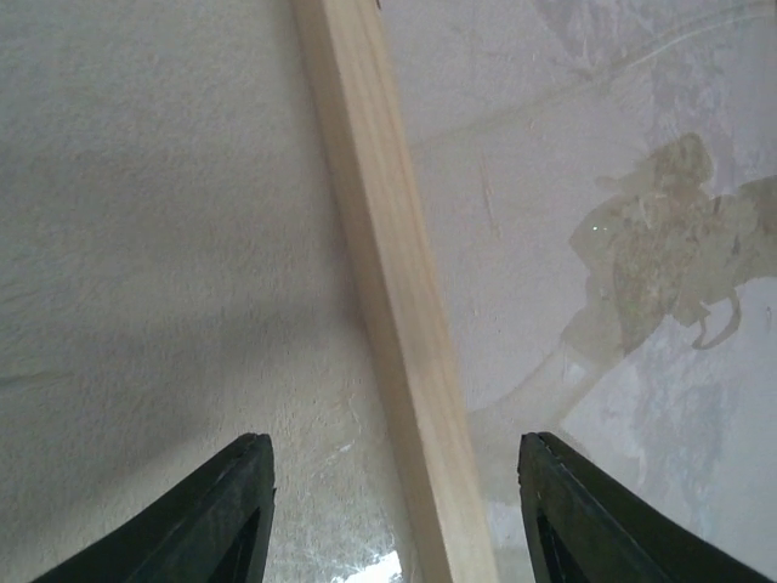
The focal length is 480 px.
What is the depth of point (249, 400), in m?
0.111
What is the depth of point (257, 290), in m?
0.113
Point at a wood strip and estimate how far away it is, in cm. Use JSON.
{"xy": [341, 30], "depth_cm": 12.0}
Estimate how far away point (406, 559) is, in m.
0.133
